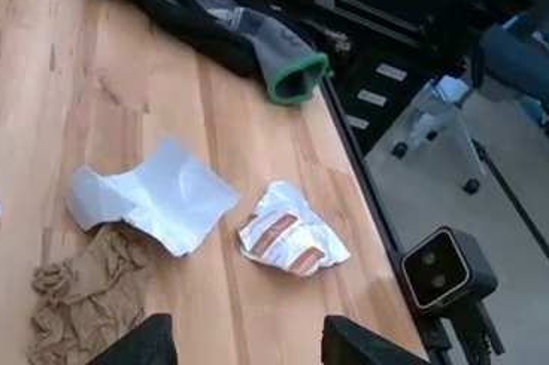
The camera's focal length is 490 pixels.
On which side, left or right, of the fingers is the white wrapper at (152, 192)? Left
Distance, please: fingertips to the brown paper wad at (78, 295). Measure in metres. 0.145 metres
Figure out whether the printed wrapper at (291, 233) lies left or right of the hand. Right
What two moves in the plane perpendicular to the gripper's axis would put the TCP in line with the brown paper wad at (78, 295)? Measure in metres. 0.074 metres to the left / 0.043 metres down
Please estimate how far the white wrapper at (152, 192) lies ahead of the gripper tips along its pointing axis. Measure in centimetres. 19.2 centimetres
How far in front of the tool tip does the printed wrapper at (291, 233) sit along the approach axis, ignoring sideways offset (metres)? 0.201 metres
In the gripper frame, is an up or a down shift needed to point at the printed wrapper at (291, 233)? Down
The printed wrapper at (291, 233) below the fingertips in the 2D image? No
